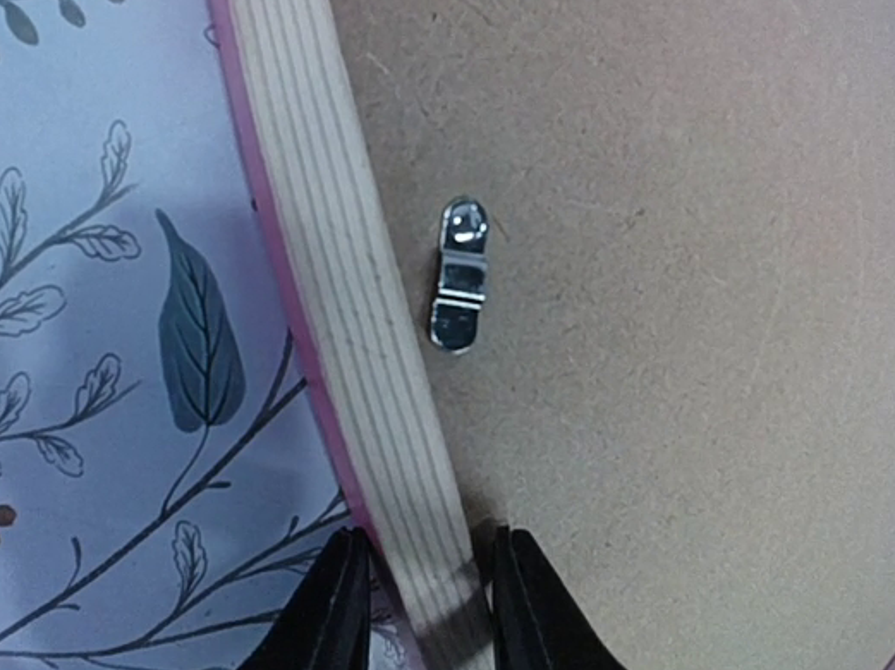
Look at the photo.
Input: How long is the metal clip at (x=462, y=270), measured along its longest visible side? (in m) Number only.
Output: 0.024
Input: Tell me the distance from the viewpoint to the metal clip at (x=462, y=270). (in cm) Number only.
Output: 8.9
